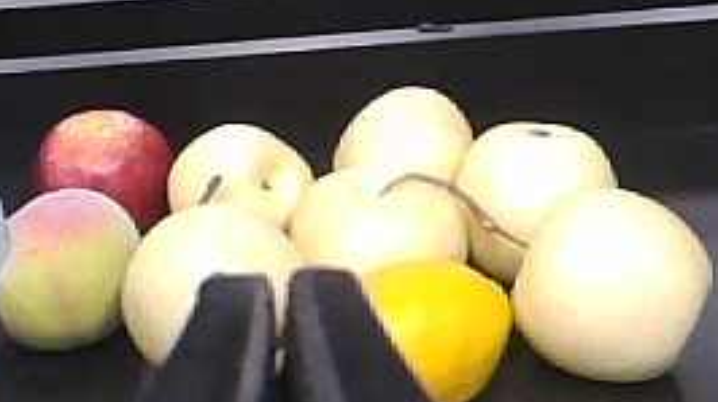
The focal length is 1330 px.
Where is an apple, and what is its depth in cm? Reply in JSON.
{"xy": [201, 241], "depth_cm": 58.5}
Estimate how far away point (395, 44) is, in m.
0.79
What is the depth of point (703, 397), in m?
0.56
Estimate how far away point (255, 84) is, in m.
0.81
